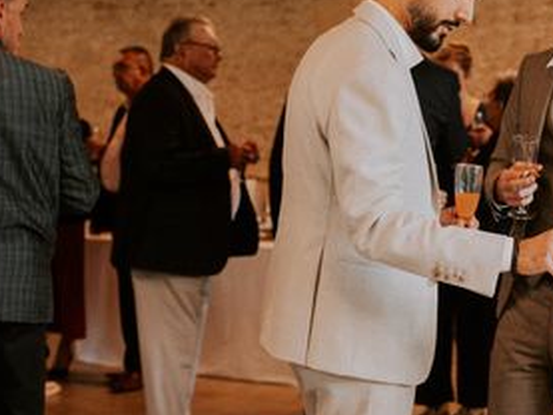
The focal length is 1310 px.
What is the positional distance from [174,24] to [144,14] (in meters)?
6.61

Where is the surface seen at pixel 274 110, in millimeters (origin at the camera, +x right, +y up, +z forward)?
(-15, 807, 10981)

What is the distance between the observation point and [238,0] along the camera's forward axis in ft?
36.7

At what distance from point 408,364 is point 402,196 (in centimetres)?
34

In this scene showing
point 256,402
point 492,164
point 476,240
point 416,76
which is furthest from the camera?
point 256,402

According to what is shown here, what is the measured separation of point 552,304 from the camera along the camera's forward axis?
279 cm

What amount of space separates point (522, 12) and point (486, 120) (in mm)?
3758

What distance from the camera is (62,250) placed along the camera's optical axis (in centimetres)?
732

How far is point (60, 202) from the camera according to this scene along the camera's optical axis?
12.2 ft

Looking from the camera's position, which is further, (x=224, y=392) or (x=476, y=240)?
(x=224, y=392)

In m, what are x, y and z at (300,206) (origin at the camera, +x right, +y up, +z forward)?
(0.05, 0.00, 2.55)

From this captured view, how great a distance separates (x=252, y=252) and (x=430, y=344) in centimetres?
340

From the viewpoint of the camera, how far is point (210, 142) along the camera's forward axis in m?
5.33

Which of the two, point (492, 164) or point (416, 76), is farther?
point (416, 76)

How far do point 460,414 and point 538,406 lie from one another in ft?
11.1

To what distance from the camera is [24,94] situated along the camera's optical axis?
3.57 m

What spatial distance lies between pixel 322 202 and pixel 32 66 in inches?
54.2

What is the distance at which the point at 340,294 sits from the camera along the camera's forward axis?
97.7 inches

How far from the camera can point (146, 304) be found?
530 cm

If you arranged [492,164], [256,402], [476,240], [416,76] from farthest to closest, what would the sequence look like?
1. [256,402]
2. [416,76]
3. [492,164]
4. [476,240]

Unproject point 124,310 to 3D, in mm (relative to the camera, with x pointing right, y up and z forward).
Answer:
(-800, -545, 7118)

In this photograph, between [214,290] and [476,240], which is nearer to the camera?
[476,240]

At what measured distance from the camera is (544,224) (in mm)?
2859
